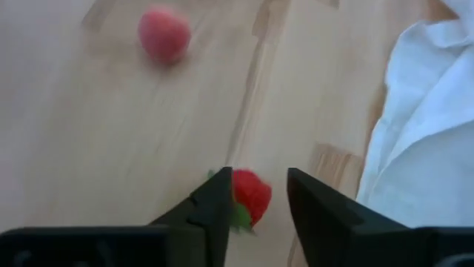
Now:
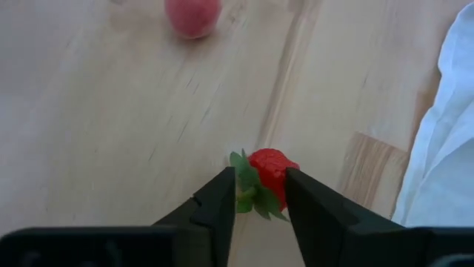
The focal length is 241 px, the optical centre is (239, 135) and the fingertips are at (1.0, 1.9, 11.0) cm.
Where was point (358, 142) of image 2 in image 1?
[319, 152]
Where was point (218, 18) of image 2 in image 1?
[188, 43]
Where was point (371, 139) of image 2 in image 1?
[331, 148]
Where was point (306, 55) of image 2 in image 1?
[271, 74]
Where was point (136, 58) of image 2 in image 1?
[114, 80]
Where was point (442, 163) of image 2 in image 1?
[392, 165]
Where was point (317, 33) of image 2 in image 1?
[279, 54]
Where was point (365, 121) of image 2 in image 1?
[324, 133]
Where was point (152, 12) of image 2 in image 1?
[128, 38]
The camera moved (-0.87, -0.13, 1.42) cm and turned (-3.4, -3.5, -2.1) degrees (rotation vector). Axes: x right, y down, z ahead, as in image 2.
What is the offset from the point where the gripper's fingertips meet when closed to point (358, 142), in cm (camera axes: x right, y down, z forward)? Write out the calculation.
In image 1: (319, 152)
Lens distortion: small
With the camera's turn undone = (319, 152) rotated by (3.4, 3.5, 2.1) degrees = (335, 141)
Shift in x = 335 - 358 = -23 px
Pixels from centre = 335 - 239 = 96 px
Depth = (focal length * move right - pixels from centre * move ahead) / shift = (241 * (-0.87) - 96 * 1.42) / (-23) = (-209.67 - 136.32) / (-23) = -345.99 / (-23) = 15.0 cm
Right of the camera = (x - centre x) * depth / focal length = (358 - 239) * 15.0 / 241 = 7.4 cm
Down from the camera = (y - centre y) * depth / focal length = (142 - 135) * 15.0 / 241 = 0.4 cm
From the fingertips = (right, down, depth) - fingertips = (7.4, 0.4, 15.0) - (1.0, 1.9, 11.0) = (6.4, -1.5, 4.0) cm
Between the fingers? no
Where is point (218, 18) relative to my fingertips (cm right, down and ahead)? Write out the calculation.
In image 1: (188, 43)
Lens distortion: small
With the camera's turn undone = (188, 43) rotated by (3.4, 3.5, 2.1) degrees = (206, 26)
Shift in x = 206 - 218 = -12 px
Pixels from centre = 206 - 239 = -33 px
Depth = (focal length * move right - pixels from centre * move ahead) / shift = (241 * (-0.87) - (-33) * 1.42) / (-12) = (-209.67 - (-46.86)) / (-12) = -162.81 / (-12) = 13.6 cm
Right of the camera = (x - centre x) * depth / focal length = (218 - 239) * 13.6 / 241 = -1.2 cm
Down from the camera = (y - centre y) * depth / focal length = (18 - 135) * 13.6 / 241 = -6.6 cm
From the fingertips = (right, down, depth) - fingertips = (-1.2, -6.6, 13.6) - (1.0, 1.9, 11.0) = (-2.2, -8.5, 2.6) cm
Between the fingers? no
